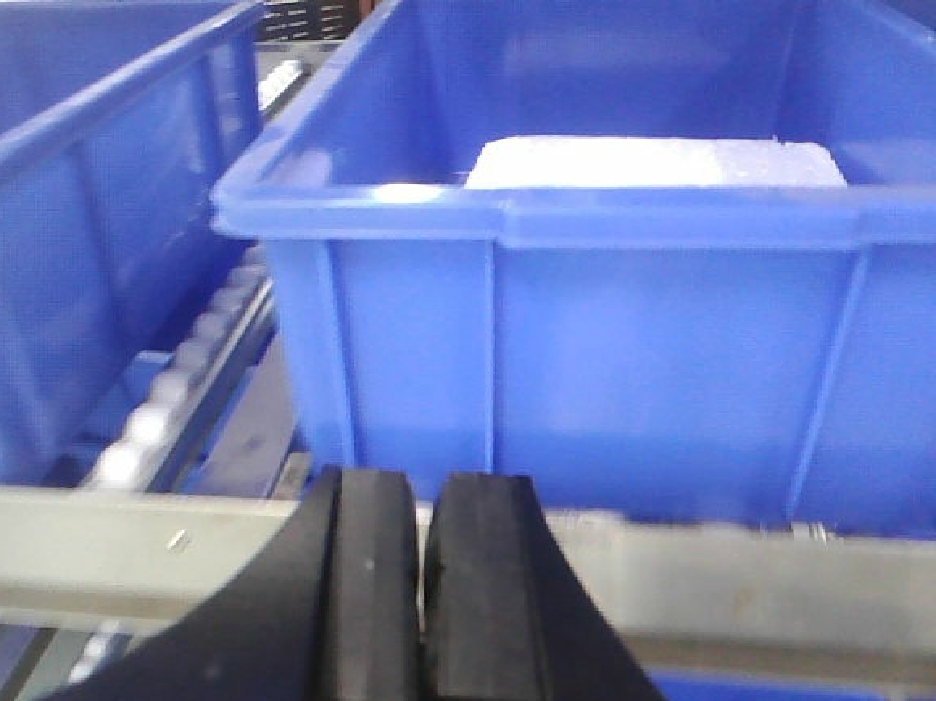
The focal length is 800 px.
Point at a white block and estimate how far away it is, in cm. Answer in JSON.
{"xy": [654, 161], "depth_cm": 57.7}
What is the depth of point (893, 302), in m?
0.32
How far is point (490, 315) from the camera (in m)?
0.34
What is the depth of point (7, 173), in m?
0.39
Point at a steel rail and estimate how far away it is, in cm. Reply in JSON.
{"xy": [99, 540], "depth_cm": 42.2}
